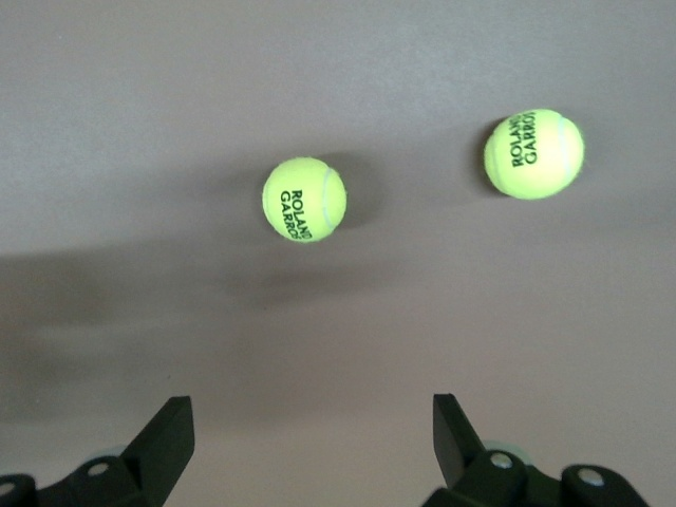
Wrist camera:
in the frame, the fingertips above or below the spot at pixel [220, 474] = Above
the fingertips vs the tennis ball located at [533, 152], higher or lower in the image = Lower
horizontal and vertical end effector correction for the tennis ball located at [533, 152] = Right by 0.15 metres, then up by 0.12 metres
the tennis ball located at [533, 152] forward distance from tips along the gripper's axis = 0.13 metres
